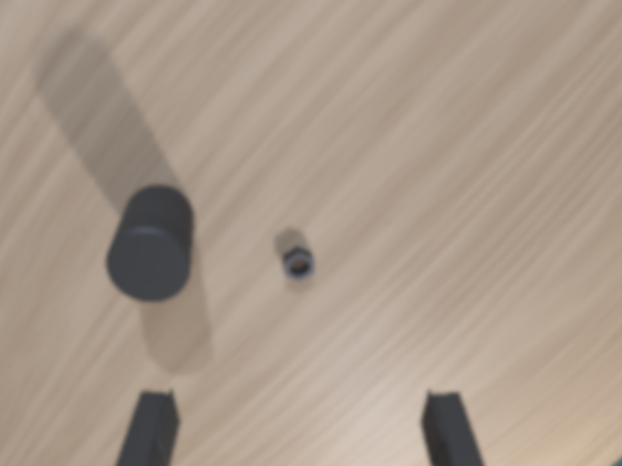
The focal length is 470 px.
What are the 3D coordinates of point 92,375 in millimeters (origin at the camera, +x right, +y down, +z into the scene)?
(-114, 74, 216)

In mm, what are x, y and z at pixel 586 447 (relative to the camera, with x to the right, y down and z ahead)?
(271, 209, 368)

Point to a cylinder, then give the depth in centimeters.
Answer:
[152,244], 14.5 centimeters

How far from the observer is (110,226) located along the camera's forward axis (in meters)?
0.183

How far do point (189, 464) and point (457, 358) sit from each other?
17.8cm

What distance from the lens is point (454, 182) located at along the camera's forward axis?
0.668ft

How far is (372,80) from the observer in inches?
6.92

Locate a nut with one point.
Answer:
(298,271)

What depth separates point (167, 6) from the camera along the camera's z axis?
0.487 ft

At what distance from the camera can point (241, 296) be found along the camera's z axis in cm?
21.0

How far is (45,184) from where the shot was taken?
0.553 ft

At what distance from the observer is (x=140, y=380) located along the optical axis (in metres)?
0.223

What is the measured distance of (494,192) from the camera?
0.210 meters
